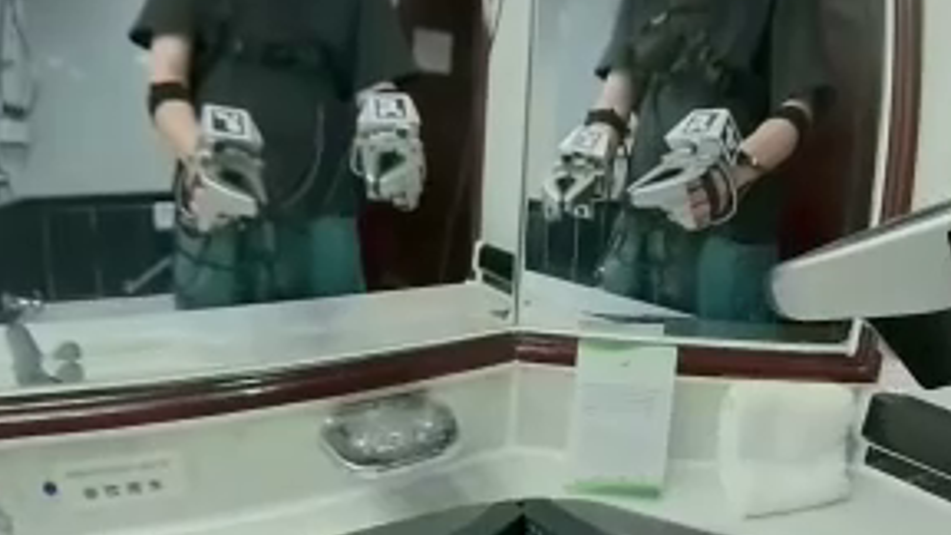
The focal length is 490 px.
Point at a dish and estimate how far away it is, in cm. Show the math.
Pixel: (394, 437)
Edges: (321, 443), (455, 424)
Span in the image = √((455 − 321)² + (443 − 424)²) = 135 px
Physical span ≈ 10.9 cm
Depth = focal length × physical span / span in the image = 490 × 10.9 / 135 = 39.6 cm
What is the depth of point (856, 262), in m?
0.157
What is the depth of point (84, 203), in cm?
181.6
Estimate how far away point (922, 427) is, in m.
0.396
